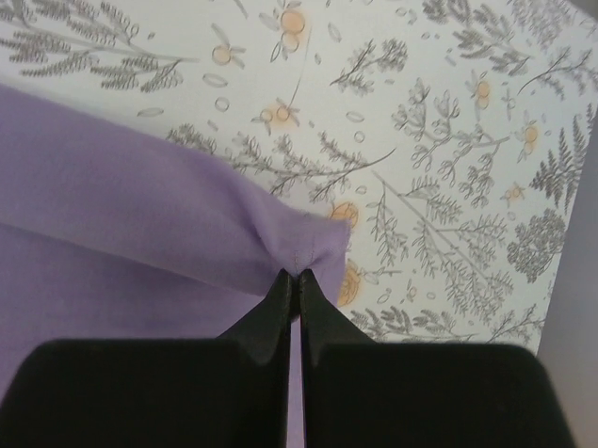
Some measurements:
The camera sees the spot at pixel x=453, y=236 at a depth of 25 cm.
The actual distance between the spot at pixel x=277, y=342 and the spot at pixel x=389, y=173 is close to 17 cm.
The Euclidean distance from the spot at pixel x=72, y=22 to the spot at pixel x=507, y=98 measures 26 cm.
